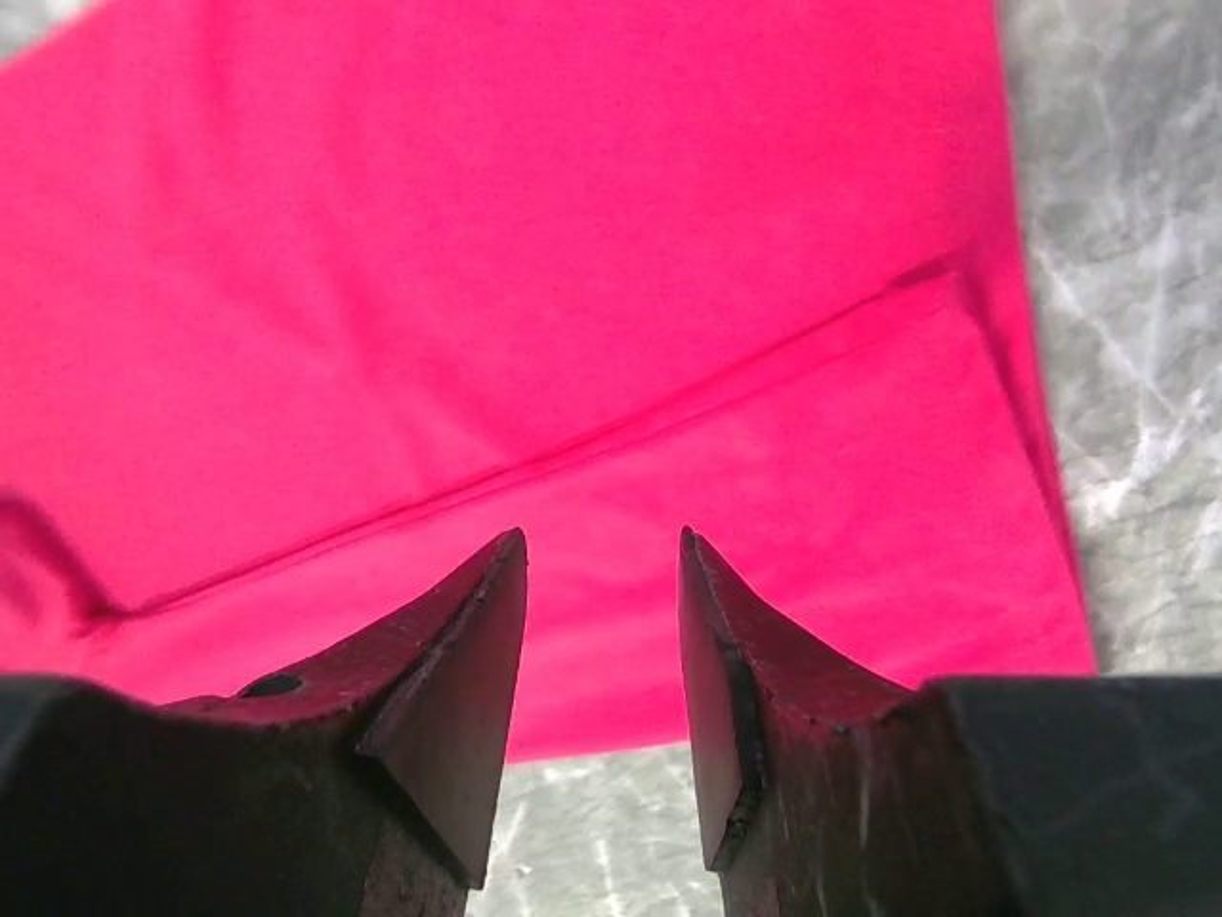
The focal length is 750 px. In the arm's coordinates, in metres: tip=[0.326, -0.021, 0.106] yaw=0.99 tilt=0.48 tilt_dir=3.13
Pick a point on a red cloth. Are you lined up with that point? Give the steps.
Red cloth: pixel (379, 285)
Spot straight below the gripper: (693, 381)
Offset right in the picture ≈ -0.101 m
Offset up in the picture ≈ 0.023 m
Picture right, in the arm's axes = (cos(yaw), sin(yaw)) = (cos(0.99), sin(0.99)) = (0.549, 0.836)
Picture up, in the arm's axes = (-sin(yaw), cos(yaw)) = (-0.836, 0.549)
Move = offset right · picture right + offset up · picture up = -0.101 · (0.549, 0.836) + 0.023 · (-0.836, 0.549) = (-0.075, -0.072) m
Target = tip + move = (0.326, -0.021) + (-0.075, -0.072) = (0.251, -0.093) m
Distance to move = √((-0.075)² + (-0.072)²) = 0.104 m
Lined up (within 0.02 m)? 0.104 ≥ 0.02, so no
